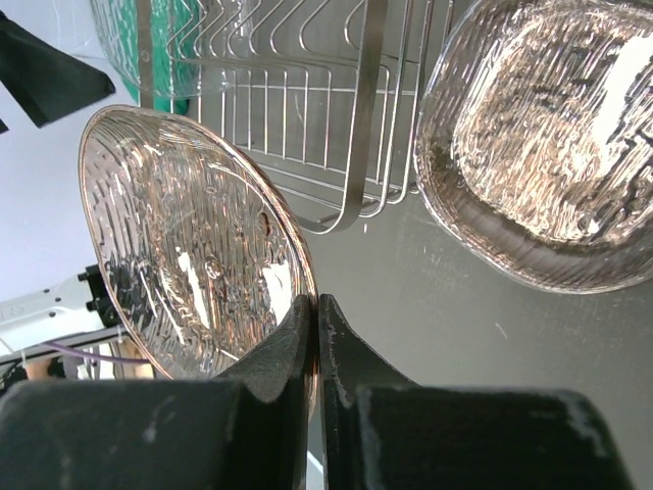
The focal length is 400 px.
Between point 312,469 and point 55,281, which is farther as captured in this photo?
point 55,281

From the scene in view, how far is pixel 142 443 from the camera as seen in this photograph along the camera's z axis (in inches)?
1.19

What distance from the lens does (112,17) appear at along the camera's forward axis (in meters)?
0.373

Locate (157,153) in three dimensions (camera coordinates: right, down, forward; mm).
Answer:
(-72, -40, 170)

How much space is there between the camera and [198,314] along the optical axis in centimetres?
19.7

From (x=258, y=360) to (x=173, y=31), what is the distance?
413mm

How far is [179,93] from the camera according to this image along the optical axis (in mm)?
412

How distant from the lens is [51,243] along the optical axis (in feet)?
2.457

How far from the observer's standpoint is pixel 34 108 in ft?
0.854

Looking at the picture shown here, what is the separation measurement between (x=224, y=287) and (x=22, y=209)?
0.717m

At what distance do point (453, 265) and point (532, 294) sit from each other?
56mm

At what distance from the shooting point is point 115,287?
205 millimetres

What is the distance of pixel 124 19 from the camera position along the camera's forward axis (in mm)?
371

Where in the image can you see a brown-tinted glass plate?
[194, 240]

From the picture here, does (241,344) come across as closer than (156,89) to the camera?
Yes

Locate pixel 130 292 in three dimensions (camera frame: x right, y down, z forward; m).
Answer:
(-0.101, 0.023, 0.205)

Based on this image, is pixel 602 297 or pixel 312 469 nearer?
pixel 312 469

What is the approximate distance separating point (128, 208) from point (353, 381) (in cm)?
15.8
